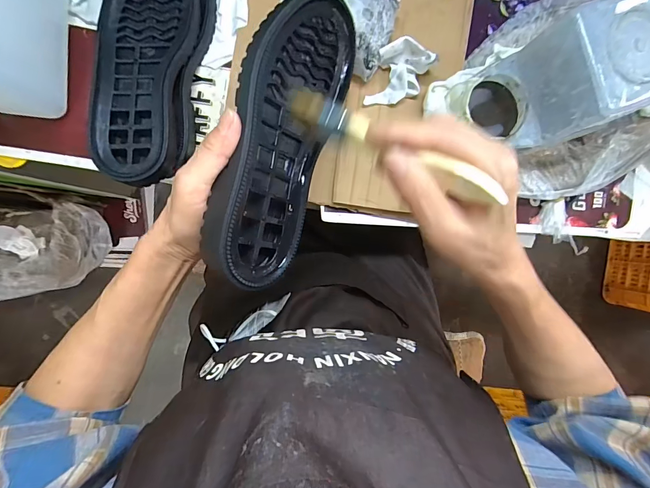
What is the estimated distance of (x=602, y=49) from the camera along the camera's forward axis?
0.888ft

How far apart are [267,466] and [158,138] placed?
1.003ft

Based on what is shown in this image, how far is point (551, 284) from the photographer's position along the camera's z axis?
1280 millimetres

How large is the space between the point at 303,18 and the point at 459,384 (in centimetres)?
30.2

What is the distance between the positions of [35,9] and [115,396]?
34.6 cm

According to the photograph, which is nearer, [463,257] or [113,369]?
[463,257]

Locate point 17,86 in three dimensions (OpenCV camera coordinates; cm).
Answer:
(-26.8, -13.8, 32.3)

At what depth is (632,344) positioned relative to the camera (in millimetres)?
1182

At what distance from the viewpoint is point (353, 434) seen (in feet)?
0.555

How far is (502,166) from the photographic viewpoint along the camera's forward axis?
6.92 inches

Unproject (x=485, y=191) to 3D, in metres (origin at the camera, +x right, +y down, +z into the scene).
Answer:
(0.086, -0.028, 0.175)

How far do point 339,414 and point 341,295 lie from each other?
0.686 feet

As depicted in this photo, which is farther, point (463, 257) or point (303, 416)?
point (463, 257)

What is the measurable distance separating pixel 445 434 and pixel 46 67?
46.4 centimetres

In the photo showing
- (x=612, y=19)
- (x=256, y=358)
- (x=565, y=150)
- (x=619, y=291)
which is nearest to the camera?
(x=256, y=358)

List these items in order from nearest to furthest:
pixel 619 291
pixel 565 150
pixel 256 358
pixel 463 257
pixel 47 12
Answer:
pixel 463 257
pixel 256 358
pixel 47 12
pixel 565 150
pixel 619 291

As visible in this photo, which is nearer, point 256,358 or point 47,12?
point 256,358

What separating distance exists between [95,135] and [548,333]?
0.428m

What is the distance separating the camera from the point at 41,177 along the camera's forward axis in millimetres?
866

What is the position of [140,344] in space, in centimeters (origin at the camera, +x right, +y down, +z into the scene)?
(-15.2, 8.4, 29.8)

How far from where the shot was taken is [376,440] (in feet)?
0.555

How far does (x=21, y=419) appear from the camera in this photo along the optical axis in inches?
10.36

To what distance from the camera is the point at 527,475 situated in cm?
19.2
